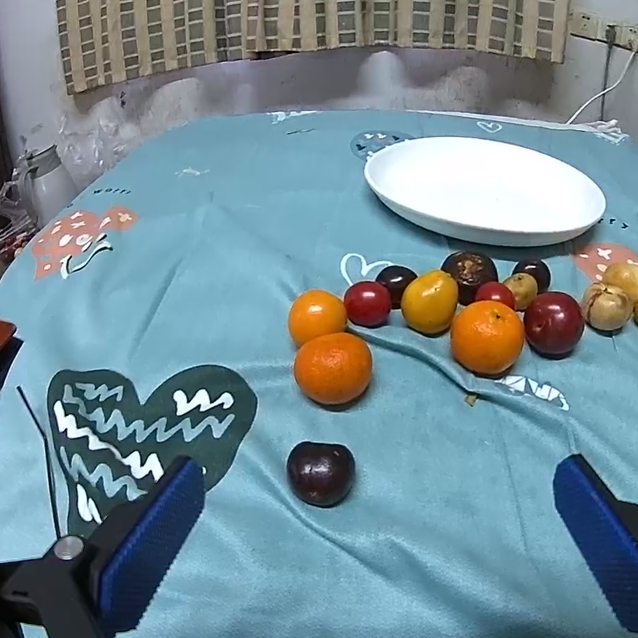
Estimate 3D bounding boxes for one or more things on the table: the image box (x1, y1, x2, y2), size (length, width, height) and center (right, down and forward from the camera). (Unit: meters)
dark purple plum: [286, 441, 355, 508], [0.031, 0.026, 0.019], [0.000, 0.075, 0.195] m

